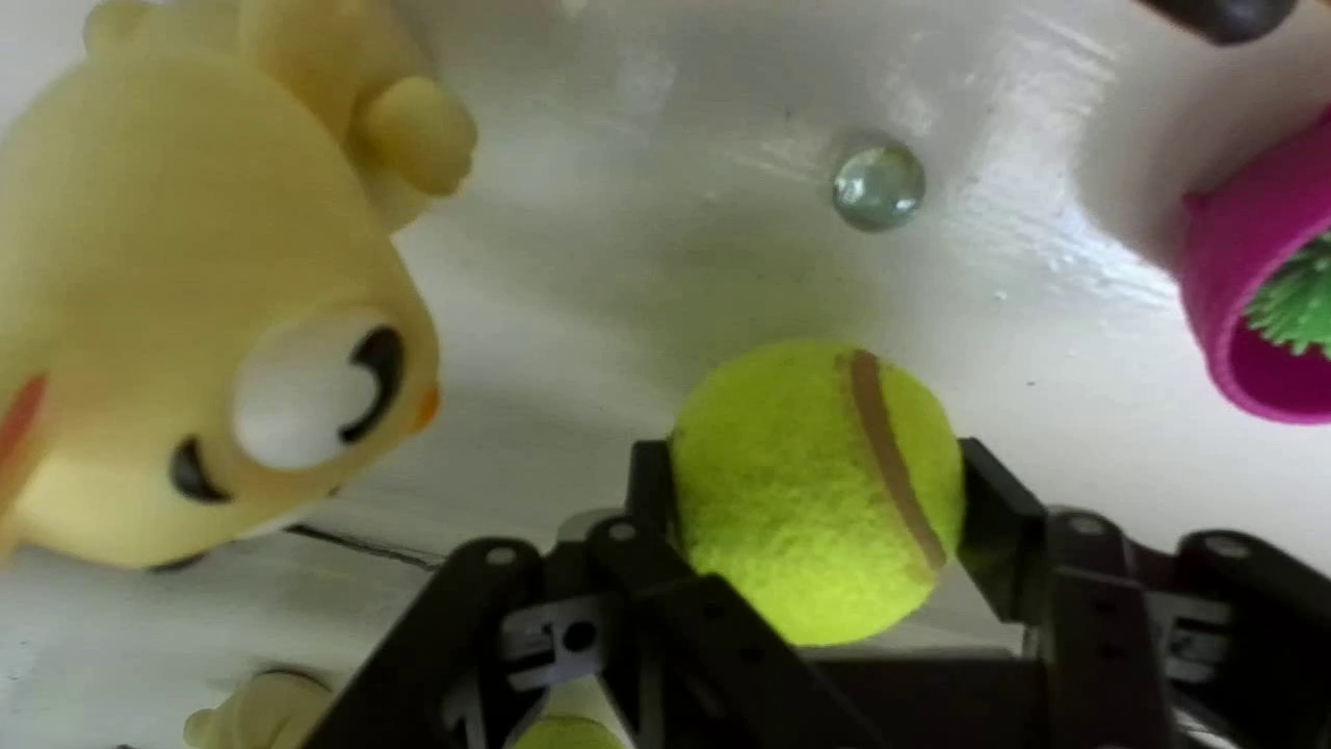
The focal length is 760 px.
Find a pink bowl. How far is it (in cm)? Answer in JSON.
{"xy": [1254, 222], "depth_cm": 13.6}
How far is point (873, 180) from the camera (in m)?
0.158
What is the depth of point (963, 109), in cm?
14.8
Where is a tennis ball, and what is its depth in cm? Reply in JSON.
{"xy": [815, 454], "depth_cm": 13.1}
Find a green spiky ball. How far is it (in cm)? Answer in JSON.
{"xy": [1286, 313], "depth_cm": 14.2}
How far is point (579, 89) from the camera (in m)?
0.148
